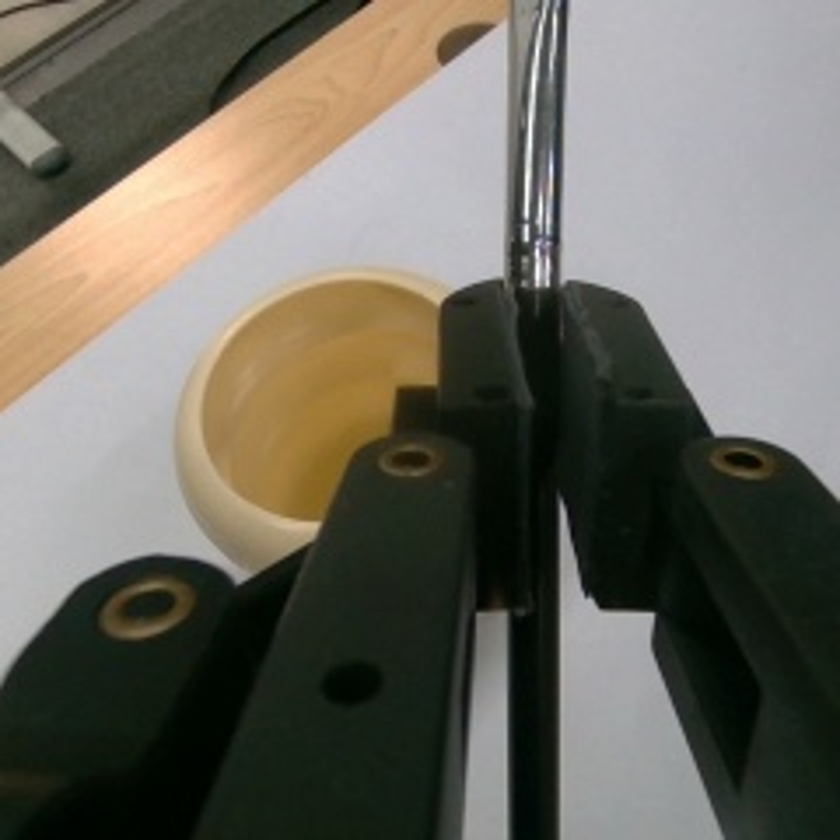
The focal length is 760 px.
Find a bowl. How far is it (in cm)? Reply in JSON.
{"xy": [309, 397], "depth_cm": 26.4}
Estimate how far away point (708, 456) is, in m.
0.081
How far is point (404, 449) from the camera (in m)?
0.083
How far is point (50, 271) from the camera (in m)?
0.396
